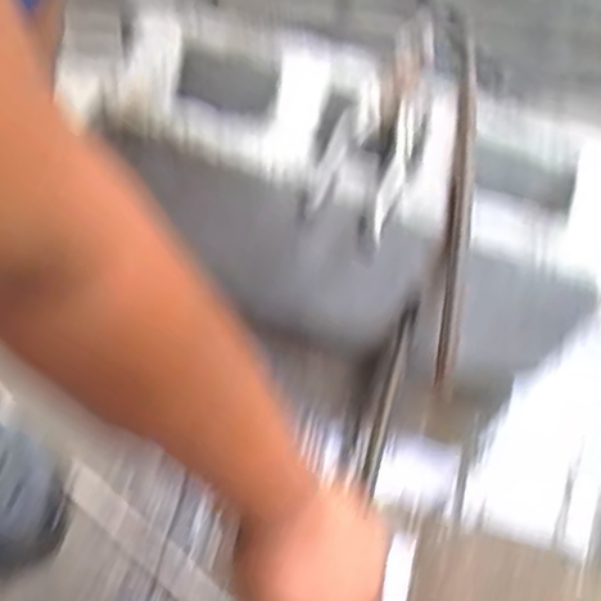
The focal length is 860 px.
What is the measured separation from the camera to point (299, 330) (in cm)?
73.0

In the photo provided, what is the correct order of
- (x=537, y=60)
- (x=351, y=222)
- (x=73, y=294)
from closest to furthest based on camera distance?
(x=73, y=294), (x=351, y=222), (x=537, y=60)

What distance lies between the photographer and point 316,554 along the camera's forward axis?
1.533 feet

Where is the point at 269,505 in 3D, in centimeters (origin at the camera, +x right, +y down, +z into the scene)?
(-1.7, 10.8, 44.8)

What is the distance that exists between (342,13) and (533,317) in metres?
0.428

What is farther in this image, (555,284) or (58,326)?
(555,284)

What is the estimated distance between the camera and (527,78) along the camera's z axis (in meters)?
0.932

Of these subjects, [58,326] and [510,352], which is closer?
[58,326]

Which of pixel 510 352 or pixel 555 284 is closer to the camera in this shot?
pixel 555 284

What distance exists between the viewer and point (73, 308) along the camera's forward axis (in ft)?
1.025

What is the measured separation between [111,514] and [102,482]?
0.082 ft

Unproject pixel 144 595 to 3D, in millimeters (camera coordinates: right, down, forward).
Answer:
(-114, 215, 615)

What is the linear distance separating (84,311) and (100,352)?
3.0 centimetres

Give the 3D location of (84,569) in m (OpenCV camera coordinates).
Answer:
(-0.158, 0.196, 0.614)

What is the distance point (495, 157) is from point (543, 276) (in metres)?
0.104

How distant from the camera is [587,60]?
3.213 feet

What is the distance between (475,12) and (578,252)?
1.400 feet

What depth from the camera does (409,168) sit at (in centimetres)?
58.5

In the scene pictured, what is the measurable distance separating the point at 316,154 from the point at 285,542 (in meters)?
0.256

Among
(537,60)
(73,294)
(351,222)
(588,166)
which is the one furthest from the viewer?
(537,60)

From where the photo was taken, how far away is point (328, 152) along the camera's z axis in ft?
1.907

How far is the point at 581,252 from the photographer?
2.031ft

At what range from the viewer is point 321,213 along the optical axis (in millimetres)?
568
